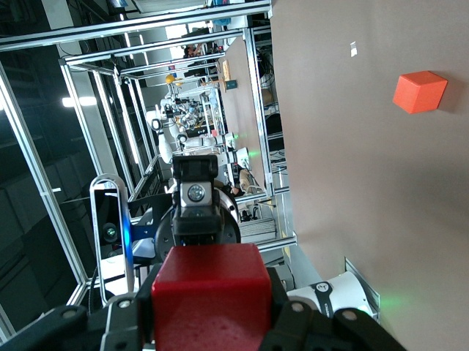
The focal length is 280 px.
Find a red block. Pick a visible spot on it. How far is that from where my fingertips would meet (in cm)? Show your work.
Where the fingertips would meet: at (217, 279), depth ≈ 16.4 cm
Red block: at (212, 294), depth ≈ 11.9 cm
Forward = object depth − fingertip depth = 11.9 − 16.4 = -4.5 cm
Right of the fingertips ≈ 0.1 cm
Down from the fingertips ≈ -1.0 cm
Distance = √(forward² + right² + down²) = √((-4.5)² + 0.1² + (-1.0)²) = 4.6 cm
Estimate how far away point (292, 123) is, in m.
1.255
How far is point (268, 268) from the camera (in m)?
0.149
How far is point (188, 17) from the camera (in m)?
1.188
